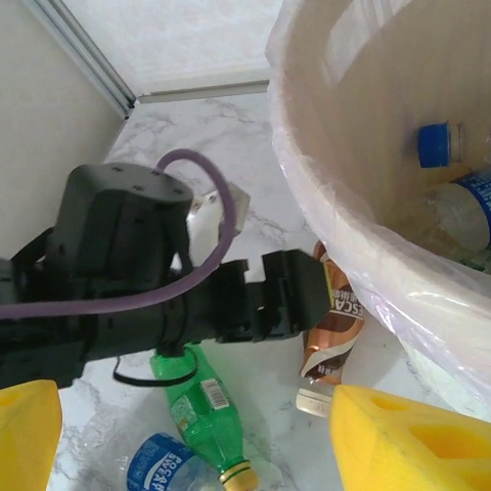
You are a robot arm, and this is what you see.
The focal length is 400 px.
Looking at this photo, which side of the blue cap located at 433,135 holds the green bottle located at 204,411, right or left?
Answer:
Left
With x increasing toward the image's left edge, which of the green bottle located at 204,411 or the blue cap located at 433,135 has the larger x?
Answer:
The green bottle
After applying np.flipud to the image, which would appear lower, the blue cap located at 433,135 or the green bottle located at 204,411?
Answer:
The blue cap
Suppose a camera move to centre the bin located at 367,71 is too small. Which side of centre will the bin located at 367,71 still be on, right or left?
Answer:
Right
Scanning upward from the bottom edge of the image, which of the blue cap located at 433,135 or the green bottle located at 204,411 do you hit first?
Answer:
The green bottle
